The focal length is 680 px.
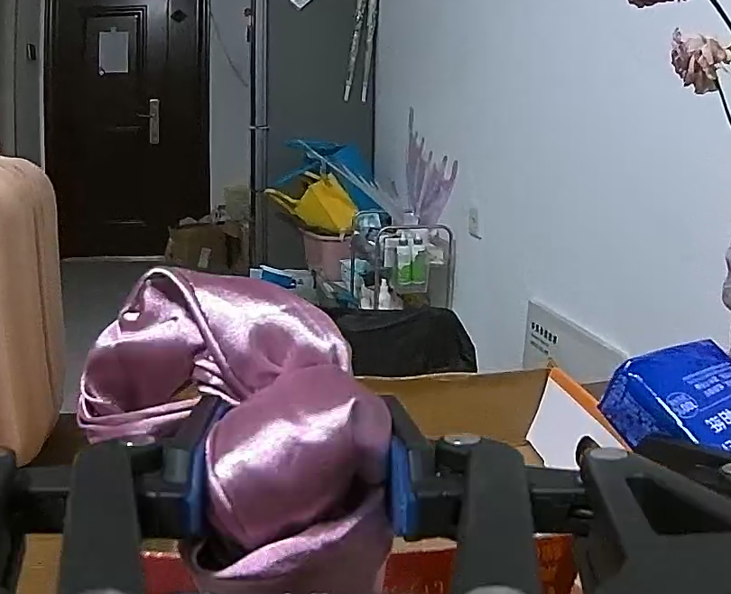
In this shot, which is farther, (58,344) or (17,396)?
(58,344)

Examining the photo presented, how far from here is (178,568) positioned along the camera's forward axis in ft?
0.941

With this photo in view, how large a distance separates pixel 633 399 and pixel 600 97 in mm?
1219

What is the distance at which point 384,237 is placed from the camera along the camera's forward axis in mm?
2082

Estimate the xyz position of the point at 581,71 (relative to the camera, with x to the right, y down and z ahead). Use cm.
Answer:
(46.9, -46.9, 133.4)

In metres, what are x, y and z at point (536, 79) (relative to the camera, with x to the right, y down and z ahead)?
(0.420, -0.514, 1.534)

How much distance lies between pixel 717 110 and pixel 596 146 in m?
0.380

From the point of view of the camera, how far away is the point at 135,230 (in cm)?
461.8

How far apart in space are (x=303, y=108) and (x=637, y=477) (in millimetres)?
3014

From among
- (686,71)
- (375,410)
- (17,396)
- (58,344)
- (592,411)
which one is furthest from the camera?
(686,71)

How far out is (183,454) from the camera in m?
0.109

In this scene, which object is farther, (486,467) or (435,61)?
(435,61)

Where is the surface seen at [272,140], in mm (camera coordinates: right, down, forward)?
(-411, -701, 2955)

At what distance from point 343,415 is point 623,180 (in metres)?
1.247

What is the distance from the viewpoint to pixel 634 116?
117.2 cm

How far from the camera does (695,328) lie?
3.425ft

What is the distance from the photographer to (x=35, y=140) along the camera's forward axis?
13.391 feet

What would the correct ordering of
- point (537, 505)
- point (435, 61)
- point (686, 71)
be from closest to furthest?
point (537, 505) < point (686, 71) < point (435, 61)

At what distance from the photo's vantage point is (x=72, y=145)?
4.333m

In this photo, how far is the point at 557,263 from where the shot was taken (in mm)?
1509

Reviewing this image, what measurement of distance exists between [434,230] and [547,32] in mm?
810

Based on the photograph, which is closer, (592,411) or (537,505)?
(537,505)

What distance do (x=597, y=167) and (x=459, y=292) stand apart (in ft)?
2.737
